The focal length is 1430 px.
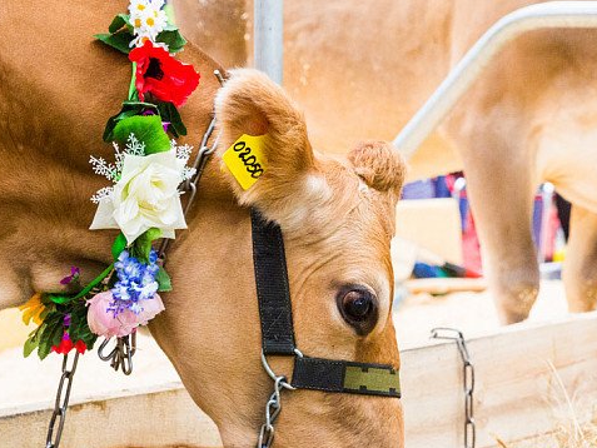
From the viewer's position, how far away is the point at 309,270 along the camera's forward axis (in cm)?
204

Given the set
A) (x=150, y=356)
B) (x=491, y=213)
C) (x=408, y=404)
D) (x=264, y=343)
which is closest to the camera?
(x=264, y=343)

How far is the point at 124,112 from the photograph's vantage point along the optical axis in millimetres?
2029

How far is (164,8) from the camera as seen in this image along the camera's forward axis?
2.15m

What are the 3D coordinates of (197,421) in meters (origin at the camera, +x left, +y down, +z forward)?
(0.16, 0.32, 2.38)

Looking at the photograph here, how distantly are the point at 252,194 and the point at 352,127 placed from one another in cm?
244

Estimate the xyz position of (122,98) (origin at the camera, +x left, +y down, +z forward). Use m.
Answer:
(0.26, -0.18, 2.09)

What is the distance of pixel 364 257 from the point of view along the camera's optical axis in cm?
204

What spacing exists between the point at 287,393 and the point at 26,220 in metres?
0.47

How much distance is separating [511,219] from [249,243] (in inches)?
72.2

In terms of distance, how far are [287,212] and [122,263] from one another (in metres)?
0.24

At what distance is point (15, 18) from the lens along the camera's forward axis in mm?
2093

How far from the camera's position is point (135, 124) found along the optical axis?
2.01 m

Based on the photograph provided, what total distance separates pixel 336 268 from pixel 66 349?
42 cm

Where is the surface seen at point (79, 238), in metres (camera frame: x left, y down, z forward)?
(0.32, 0.02, 2.14)

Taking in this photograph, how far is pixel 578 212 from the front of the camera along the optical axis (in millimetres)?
4336

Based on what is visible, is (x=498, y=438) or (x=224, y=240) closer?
(x=224, y=240)

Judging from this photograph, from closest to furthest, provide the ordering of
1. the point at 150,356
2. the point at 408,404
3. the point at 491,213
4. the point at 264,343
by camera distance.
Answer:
the point at 264,343
the point at 408,404
the point at 491,213
the point at 150,356

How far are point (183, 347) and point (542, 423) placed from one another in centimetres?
103

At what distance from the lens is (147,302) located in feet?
6.63

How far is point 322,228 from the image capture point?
2037 millimetres

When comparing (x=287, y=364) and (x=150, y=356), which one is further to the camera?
(x=150, y=356)

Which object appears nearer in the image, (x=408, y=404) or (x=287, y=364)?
(x=287, y=364)
